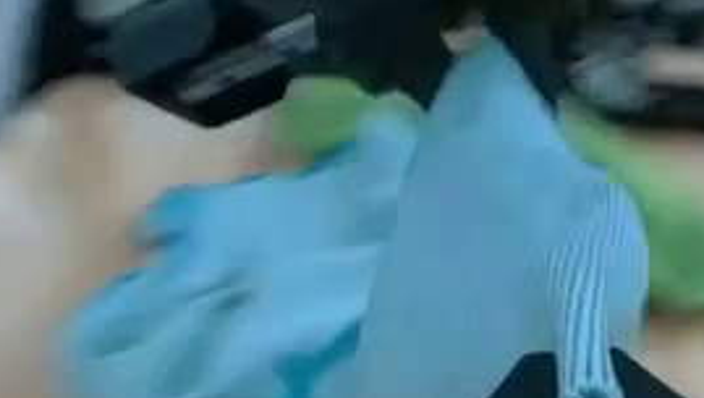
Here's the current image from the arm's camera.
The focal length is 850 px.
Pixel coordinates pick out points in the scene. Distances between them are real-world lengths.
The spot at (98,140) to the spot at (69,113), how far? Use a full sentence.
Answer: A string stretched from the spot at (98,140) to the spot at (69,113) would measure 4.8 cm.
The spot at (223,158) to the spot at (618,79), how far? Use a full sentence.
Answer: A string stretched from the spot at (223,158) to the spot at (618,79) would measure 29.7 cm.
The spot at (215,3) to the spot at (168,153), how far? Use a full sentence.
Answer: A string stretched from the spot at (215,3) to the spot at (168,153) would measure 34.2 cm.
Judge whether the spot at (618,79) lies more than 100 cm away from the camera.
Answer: no
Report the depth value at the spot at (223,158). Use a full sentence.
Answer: The distance from the camera to the spot at (223,158) is 56.2 cm.
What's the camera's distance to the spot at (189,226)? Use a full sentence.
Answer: The camera's distance to the spot at (189,226) comes out to 45.8 cm.
